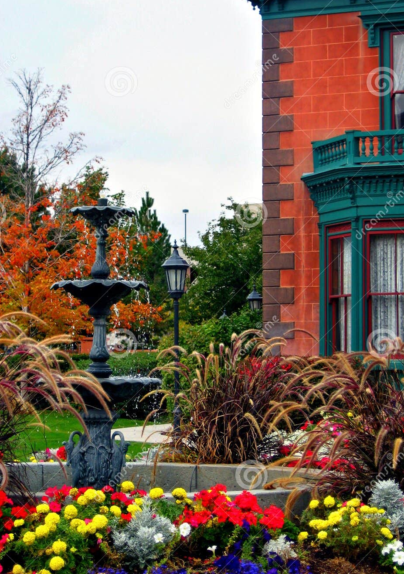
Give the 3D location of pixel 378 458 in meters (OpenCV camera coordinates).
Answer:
(1.55, 1.51, 7.43)

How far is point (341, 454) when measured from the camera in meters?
7.67

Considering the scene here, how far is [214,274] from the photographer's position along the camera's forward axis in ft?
117

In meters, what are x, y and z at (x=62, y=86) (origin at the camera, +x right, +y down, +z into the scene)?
(-4.41, -6.33, 26.45)

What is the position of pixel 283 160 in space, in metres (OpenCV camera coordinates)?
(1.68, -2.59, 17.29)

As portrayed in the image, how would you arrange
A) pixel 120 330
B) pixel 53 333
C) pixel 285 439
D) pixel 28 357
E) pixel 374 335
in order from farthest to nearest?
1. pixel 120 330
2. pixel 53 333
3. pixel 374 335
4. pixel 285 439
5. pixel 28 357

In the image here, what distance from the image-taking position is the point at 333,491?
8075mm

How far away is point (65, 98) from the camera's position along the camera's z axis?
86.6 ft

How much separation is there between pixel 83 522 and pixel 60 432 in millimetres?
10426

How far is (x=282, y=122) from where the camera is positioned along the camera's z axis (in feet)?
56.7

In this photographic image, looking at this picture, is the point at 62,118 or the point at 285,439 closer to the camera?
the point at 285,439

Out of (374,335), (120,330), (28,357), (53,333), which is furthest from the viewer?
(120,330)

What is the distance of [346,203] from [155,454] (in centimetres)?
823

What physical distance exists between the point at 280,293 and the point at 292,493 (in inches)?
378

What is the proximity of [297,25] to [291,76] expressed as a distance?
1086 millimetres

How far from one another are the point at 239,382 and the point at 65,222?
1666 cm

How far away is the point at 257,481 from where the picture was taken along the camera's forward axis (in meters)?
8.79

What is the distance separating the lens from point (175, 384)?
1265 centimetres

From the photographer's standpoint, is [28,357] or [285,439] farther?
[285,439]

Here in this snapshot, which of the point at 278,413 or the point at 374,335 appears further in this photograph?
the point at 374,335

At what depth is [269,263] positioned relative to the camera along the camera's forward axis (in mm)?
17233

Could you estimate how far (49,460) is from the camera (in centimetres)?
961

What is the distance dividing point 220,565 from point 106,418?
2149mm
